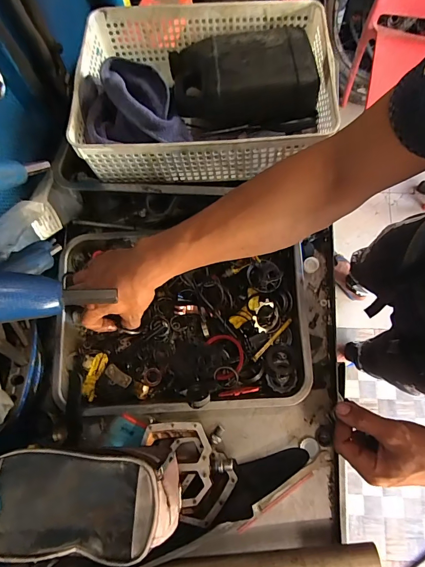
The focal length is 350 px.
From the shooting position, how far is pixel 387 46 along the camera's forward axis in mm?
1229

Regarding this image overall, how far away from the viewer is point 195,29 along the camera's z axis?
0.55m

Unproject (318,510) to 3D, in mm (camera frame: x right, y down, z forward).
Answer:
(144, 308, 446)

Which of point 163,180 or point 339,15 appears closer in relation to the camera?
point 163,180

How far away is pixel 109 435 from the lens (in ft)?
1.59

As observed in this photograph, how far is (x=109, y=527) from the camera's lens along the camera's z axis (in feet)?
1.12

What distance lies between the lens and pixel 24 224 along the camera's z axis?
436 mm

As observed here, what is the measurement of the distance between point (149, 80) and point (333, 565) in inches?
25.50

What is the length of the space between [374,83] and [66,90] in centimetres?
119.3

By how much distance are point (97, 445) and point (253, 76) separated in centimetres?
53.6

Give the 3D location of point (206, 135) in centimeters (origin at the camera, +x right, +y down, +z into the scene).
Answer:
(-0.6, -20.8, 51.8)

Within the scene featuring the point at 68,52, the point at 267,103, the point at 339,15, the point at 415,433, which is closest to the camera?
the point at 415,433

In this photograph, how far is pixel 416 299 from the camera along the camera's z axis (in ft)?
1.69

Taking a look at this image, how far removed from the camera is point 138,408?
0.47 metres

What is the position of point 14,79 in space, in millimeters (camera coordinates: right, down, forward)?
(-239, -246, 466)

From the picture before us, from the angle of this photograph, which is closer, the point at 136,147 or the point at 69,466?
the point at 69,466

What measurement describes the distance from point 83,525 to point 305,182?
0.41m

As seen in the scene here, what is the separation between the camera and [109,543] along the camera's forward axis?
0.34 metres

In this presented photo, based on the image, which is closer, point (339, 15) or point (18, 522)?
point (18, 522)

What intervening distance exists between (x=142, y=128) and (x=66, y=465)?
395mm

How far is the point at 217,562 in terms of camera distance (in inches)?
16.27

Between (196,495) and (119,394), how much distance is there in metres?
0.17

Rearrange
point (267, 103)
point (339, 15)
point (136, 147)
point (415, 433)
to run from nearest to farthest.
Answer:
1. point (415, 433)
2. point (136, 147)
3. point (267, 103)
4. point (339, 15)
